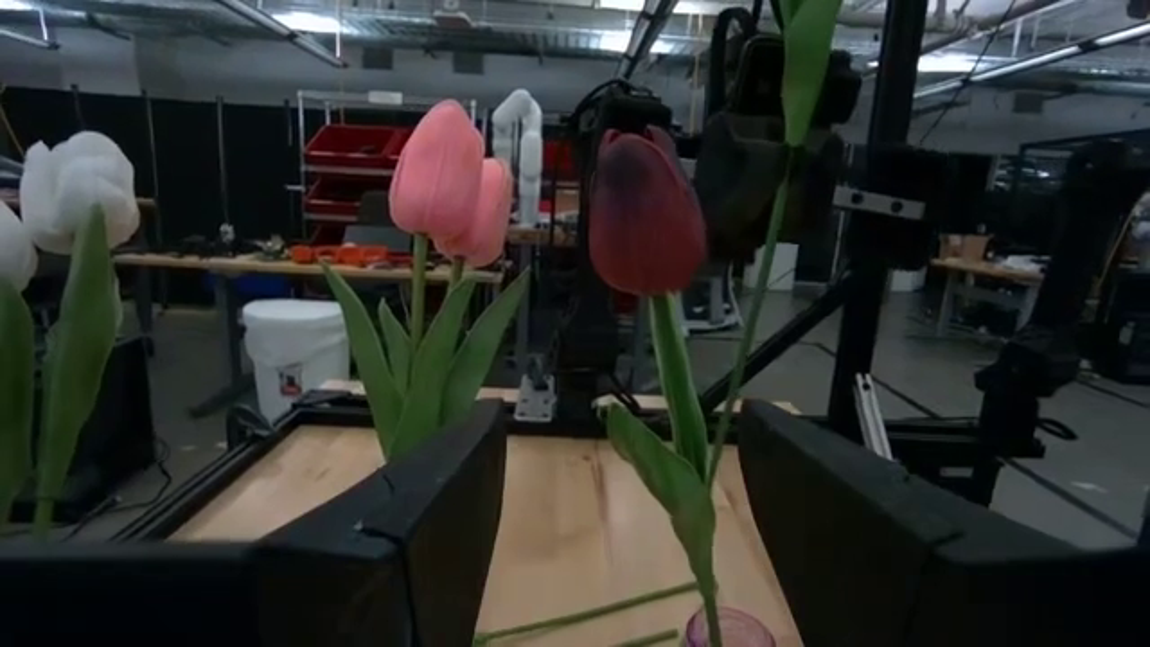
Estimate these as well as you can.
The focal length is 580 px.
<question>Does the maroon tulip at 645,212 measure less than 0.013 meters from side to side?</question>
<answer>No</answer>
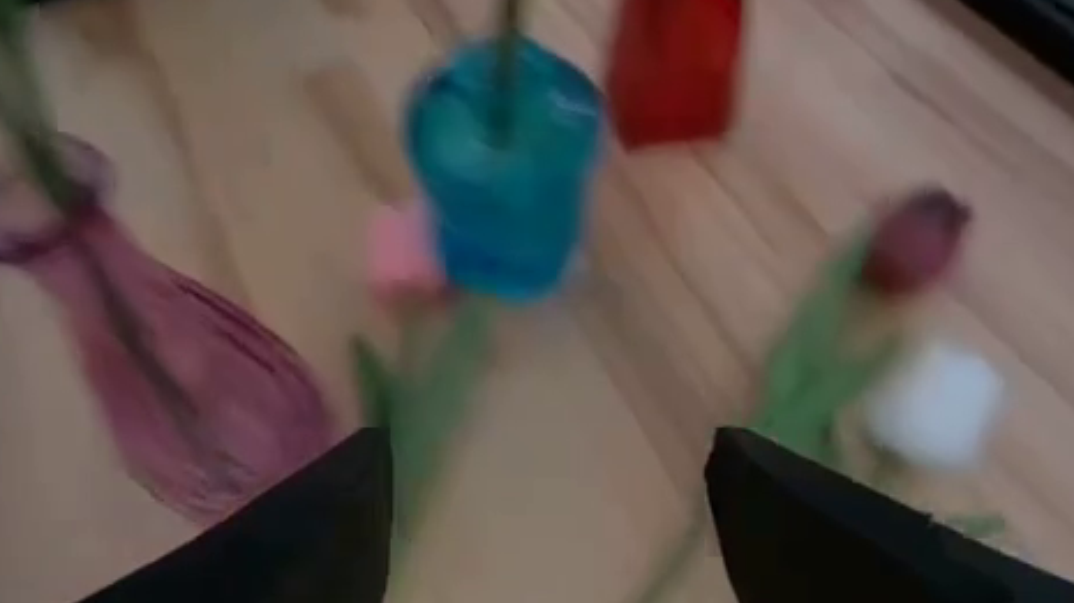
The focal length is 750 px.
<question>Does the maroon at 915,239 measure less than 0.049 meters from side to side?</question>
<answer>Yes</answer>
